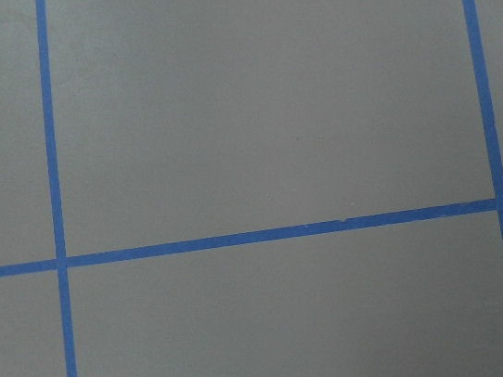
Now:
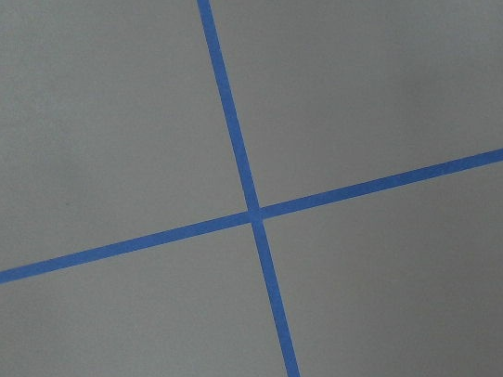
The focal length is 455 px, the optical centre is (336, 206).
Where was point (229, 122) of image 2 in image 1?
[51, 179]
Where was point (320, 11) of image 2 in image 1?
[139, 89]
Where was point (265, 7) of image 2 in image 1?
[94, 82]
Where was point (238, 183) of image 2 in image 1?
[52, 233]
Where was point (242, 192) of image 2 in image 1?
[54, 242]
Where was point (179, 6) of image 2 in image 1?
[26, 75]
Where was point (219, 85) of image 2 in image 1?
[48, 147]
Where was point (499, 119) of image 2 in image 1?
[282, 200]
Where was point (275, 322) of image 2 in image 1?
[65, 361]
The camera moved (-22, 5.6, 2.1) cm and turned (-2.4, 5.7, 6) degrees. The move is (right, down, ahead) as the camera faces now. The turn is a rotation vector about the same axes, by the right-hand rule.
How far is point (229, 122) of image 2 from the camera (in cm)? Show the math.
In image 1: (51, 179)
Lens distortion: small
With the camera's turn undone = (51, 179) rotated by (2.4, -5.7, -6) degrees = (-20, 192)
Shift in x = -20 - 229 = -249 px
Pixels from centre = -20 - 336 = -356 px
Depth = (focal length * move right - pixels from centre * move ahead) / shift = (455 * (-22) - (-356) * 2.1) / (-249) = (-10010 - (-747.6)) / (-249) = -9262.4 / (-249) = 37.2 cm
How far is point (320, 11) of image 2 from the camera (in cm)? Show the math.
In image 1: (139, 89)
Lens distortion: small
With the camera's turn undone = (139, 89) rotated by (2.4, -5.7, -6) degrees = (67, 87)
Shift in x = 67 - 320 = -253 px
Pixels from centre = 67 - 336 = -269 px
Depth = (focal length * move right - pixels from centre * move ahead) / shift = (455 * (-22) - (-269) * 2.1) / (-253) = (-10010 - (-564.9)) / (-253) = -9445.1 / (-253) = 37.3 cm
